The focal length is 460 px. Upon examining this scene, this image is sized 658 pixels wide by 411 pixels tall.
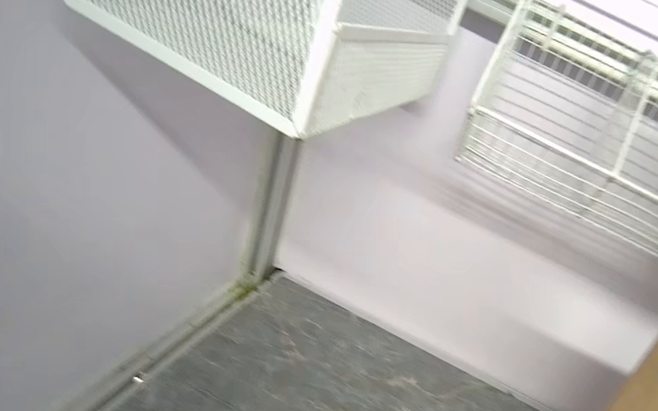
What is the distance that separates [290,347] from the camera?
0.528m

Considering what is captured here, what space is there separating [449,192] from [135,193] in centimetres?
31.5

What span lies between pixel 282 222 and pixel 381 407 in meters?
0.274

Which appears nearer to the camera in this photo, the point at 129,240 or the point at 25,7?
the point at 25,7

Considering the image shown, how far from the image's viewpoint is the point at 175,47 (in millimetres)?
274

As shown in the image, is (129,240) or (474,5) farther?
(474,5)

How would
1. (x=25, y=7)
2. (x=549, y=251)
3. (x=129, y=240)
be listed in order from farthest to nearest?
(x=549, y=251) > (x=129, y=240) > (x=25, y=7)

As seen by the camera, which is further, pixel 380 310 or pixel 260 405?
pixel 380 310

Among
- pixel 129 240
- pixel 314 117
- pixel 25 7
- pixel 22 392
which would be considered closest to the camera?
pixel 314 117

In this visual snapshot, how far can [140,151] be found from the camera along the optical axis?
0.409 m

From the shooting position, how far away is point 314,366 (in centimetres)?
51.1

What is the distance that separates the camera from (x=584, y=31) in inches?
15.98

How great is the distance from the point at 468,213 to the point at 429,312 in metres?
0.140

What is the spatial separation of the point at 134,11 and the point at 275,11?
0.077m

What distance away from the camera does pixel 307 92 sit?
251 millimetres

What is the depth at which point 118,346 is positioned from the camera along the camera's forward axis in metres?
0.469

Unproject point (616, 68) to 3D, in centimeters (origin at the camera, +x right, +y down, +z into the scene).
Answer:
(27.5, -12.6, 41.1)

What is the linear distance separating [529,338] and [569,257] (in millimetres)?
116

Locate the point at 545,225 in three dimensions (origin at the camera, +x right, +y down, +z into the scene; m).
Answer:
(0.253, 0.019, 0.502)

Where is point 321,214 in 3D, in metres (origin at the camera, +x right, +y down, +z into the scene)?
(-0.003, 0.012, 0.627)

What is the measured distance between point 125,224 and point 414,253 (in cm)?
31.2

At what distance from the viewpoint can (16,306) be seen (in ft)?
1.178

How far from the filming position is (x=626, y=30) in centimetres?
40.1
